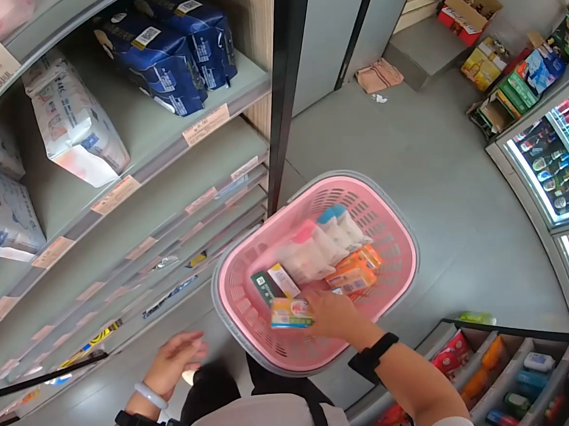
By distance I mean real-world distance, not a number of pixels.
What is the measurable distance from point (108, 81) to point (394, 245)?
63.0 cm

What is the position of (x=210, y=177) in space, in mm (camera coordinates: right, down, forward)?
(-111, -55, 437)

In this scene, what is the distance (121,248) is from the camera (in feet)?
1.303

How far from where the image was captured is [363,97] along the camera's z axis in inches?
58.47

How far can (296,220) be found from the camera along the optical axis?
0.754 m

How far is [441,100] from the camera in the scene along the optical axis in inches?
58.32

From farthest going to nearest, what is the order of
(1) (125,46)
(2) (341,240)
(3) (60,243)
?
(2) (341,240) > (3) (60,243) > (1) (125,46)

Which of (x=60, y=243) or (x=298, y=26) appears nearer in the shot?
(x=298, y=26)

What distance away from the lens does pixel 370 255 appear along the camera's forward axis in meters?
0.728

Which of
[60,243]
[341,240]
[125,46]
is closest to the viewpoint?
[125,46]

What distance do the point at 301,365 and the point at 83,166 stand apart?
0.506 metres

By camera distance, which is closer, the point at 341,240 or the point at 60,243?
the point at 60,243

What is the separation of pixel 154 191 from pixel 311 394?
425mm

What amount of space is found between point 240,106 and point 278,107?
0.192 feet

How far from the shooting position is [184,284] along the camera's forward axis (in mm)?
1053

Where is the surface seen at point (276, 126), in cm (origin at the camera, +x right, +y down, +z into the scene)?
(-0.9, -11.8, 39.2)

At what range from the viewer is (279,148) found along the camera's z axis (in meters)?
0.460

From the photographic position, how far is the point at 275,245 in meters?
0.778

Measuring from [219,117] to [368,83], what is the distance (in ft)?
4.779

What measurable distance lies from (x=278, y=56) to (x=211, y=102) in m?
0.088

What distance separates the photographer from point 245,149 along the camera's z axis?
0.460 meters

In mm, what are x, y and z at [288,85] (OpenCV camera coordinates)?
(6, -137, 299)

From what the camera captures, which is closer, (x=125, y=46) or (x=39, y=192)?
(x=125, y=46)
